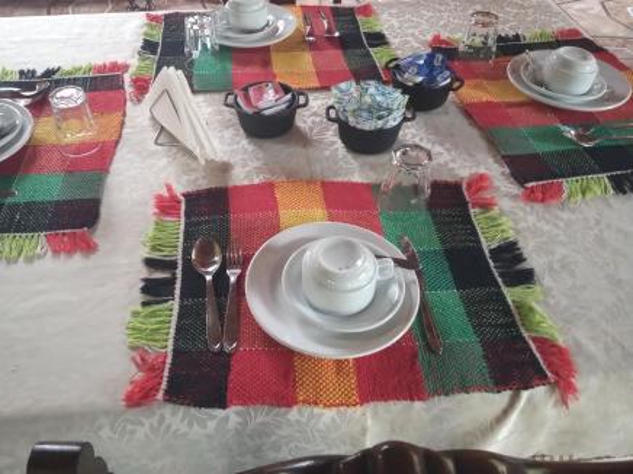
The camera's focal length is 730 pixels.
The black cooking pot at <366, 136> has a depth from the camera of 1107 millimeters.
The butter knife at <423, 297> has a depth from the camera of 906 millimeters.
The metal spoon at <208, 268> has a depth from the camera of 936 millimeters.
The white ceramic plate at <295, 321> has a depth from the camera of 866 millimeters.
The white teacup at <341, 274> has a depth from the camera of 825 millimeters.
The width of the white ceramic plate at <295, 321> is 204 millimeters.
